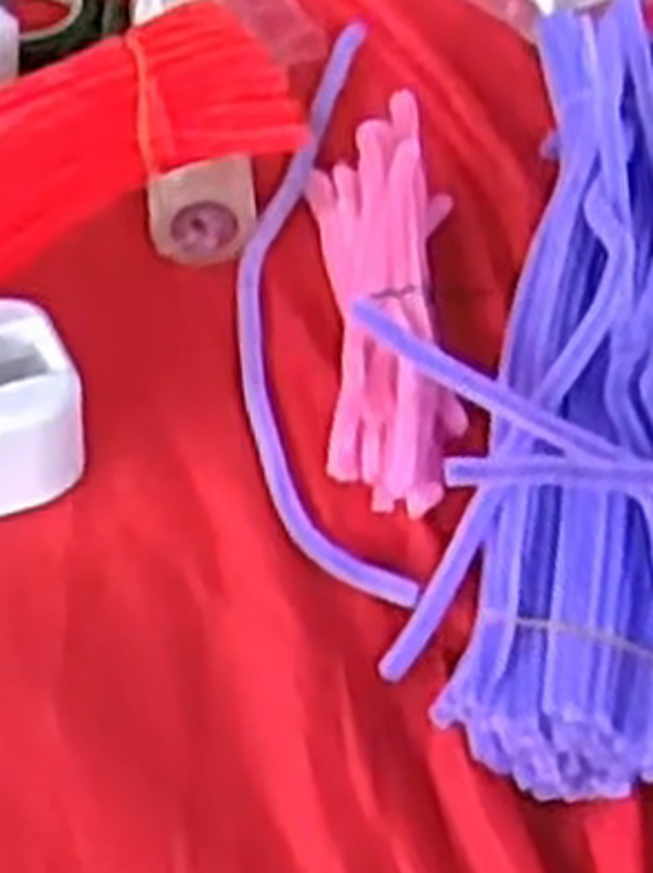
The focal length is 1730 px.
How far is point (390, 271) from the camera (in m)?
0.569
